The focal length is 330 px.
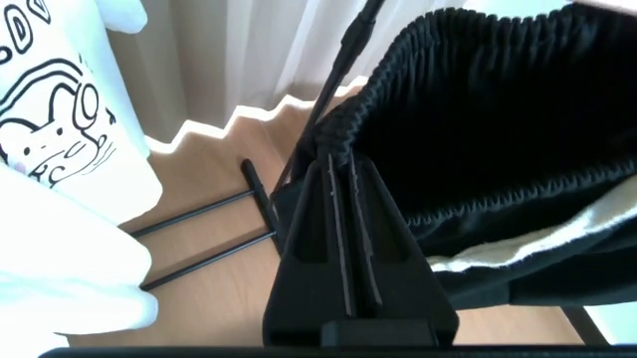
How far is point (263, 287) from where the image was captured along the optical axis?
3.195ft

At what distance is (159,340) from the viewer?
0.87m

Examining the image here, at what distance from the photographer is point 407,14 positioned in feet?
3.06

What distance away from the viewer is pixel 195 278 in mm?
907

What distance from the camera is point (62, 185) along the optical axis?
0.40 m

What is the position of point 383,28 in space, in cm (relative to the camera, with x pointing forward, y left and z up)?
(95.5, -20.0, 44.9)

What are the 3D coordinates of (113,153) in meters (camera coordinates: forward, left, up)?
(0.472, 0.296, 0.038)

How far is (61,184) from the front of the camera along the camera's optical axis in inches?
15.77

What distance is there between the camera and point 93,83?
37.3 cm

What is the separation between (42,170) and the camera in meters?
0.36

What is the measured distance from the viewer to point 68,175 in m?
0.40
